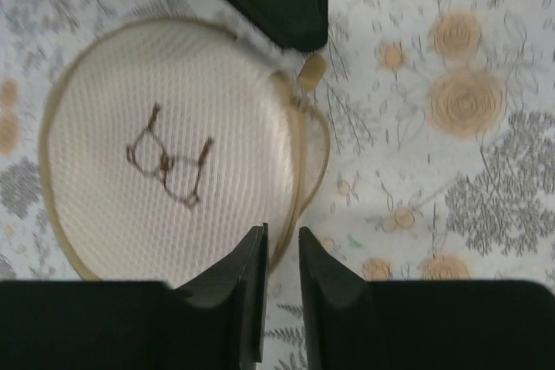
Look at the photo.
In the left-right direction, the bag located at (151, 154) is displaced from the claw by 2.8 inches left.
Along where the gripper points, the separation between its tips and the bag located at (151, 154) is 1.8 inches.
